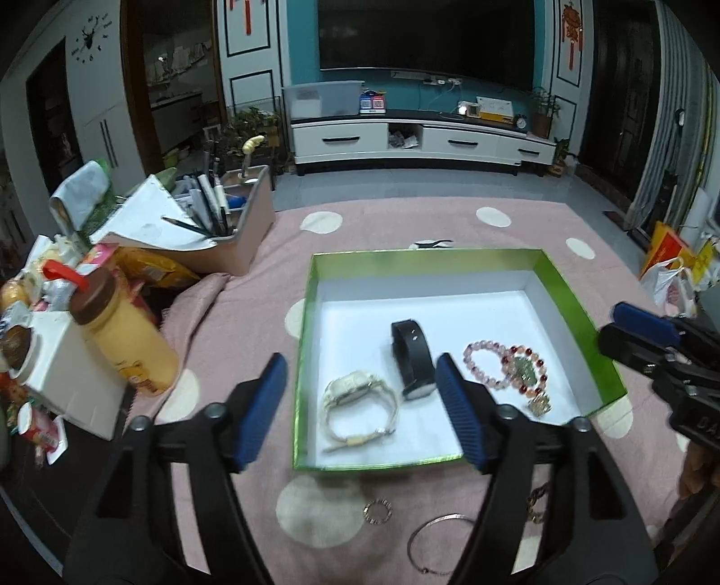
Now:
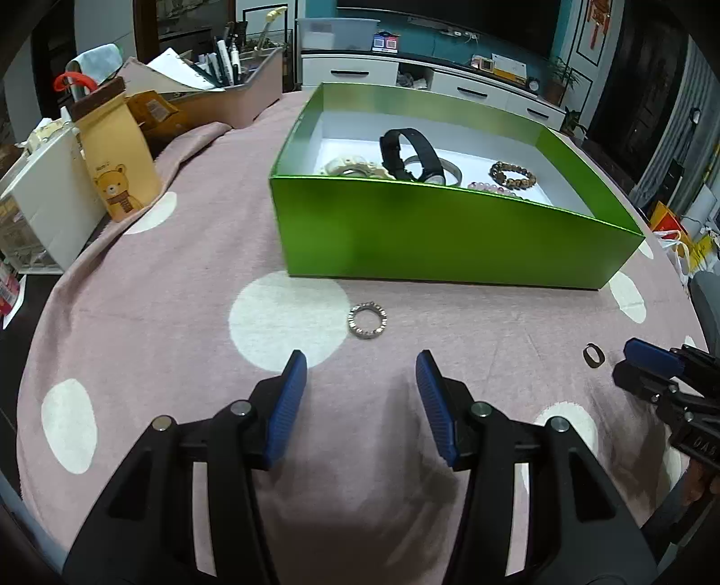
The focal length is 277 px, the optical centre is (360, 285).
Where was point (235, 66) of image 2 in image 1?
[222, 209]
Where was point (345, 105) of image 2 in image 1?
[340, 273]
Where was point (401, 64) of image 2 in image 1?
[390, 124]
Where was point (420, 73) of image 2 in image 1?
[410, 130]
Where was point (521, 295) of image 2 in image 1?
hidden
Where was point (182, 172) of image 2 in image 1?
[193, 344]
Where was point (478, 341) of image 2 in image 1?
[461, 511]
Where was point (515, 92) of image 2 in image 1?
[505, 134]
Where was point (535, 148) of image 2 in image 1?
[533, 271]
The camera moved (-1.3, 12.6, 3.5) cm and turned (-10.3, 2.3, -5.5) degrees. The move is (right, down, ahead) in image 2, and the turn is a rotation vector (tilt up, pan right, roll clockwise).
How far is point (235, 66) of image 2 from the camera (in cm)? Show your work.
Match in image 1: (222, 209)
Lens distortion: too large to triangulate
Estimated depth: about 27.0 cm
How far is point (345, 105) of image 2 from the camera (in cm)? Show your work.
Match in image 1: (340, 273)
Lens distortion: too large to triangulate
Estimated depth: about 25.3 cm
